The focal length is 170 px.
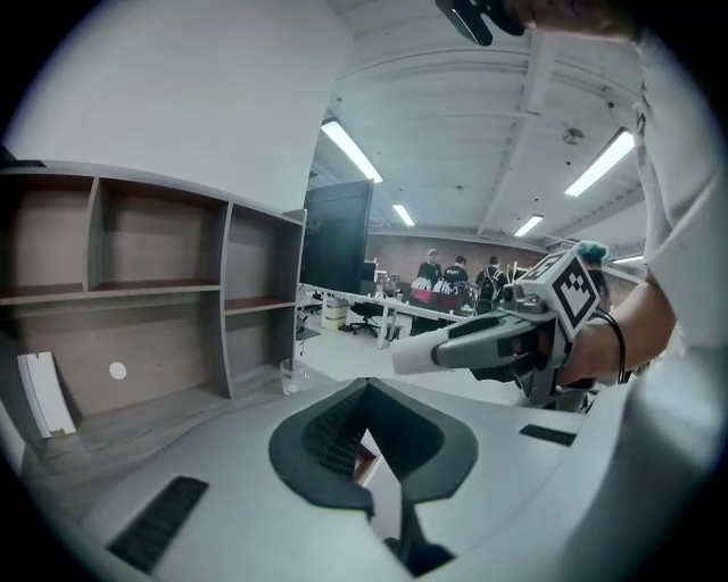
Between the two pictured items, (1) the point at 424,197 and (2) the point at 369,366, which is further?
(1) the point at 424,197

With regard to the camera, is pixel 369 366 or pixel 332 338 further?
pixel 332 338

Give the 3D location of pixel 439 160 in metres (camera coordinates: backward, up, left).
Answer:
(-2.006, 1.925, -1.127)

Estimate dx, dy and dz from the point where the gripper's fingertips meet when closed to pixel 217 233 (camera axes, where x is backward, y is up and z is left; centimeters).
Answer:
(-24.2, 20.6, 38.4)

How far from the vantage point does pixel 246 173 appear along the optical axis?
1.406ft

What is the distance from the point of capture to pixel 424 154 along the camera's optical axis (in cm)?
193.9

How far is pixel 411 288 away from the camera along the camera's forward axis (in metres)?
2.352

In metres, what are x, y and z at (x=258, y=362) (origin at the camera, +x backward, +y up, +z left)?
(-0.606, -0.287, 0.424)

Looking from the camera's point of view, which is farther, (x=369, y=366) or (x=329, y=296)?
(x=329, y=296)

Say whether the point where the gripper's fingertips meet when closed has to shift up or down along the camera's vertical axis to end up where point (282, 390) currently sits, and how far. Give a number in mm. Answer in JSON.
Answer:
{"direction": "down", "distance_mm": 281}

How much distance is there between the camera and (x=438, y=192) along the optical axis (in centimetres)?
290.2

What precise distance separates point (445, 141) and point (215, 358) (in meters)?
2.834

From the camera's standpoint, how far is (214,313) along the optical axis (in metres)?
0.381

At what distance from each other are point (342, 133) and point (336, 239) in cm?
123.9

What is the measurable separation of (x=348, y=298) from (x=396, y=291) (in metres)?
0.836

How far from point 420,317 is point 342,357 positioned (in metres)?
1.336

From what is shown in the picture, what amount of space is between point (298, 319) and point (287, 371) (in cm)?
85.8

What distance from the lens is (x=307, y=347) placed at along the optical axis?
2.402m

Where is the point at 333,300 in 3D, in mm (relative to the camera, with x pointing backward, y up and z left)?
(-3200, -164, 545)

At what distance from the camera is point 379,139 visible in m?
1.801

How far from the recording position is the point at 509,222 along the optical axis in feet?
10.457

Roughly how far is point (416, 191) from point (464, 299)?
93.73 inches

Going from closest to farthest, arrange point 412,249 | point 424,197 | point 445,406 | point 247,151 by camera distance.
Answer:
point 445,406
point 247,151
point 424,197
point 412,249

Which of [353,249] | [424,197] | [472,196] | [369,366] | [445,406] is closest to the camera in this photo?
[445,406]

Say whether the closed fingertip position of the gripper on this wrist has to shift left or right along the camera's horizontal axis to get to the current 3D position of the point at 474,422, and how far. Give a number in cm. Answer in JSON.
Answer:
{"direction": "right", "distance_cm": 3.3}

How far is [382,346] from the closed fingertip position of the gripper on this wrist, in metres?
2.789

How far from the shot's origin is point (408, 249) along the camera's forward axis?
4.425m
